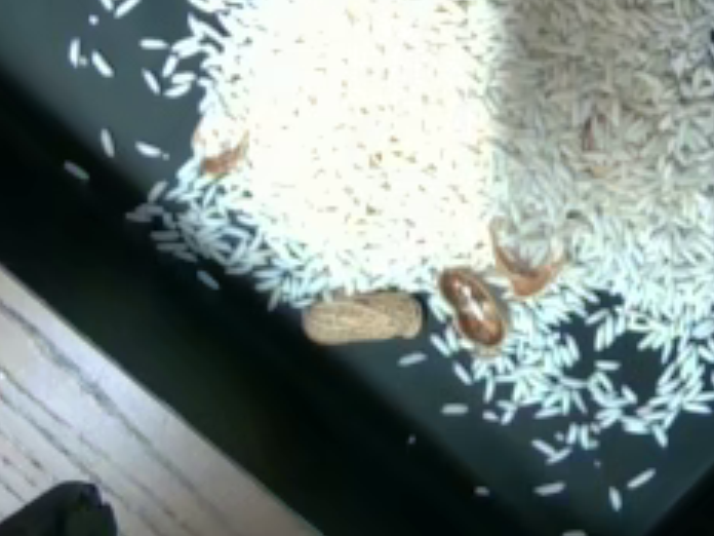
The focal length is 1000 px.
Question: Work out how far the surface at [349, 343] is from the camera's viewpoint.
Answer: Approximately 24.1 cm.

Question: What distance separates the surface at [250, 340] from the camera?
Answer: Approximately 24.3 cm.

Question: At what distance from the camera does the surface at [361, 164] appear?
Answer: Approximately 23.0 cm.

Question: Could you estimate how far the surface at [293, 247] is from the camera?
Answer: Approximately 23.7 cm.

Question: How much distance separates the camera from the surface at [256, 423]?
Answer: Approximately 22.4 cm.

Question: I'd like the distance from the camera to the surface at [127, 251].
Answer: Approximately 23.9 cm.

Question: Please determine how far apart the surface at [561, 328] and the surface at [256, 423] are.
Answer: Approximately 7.3 cm.

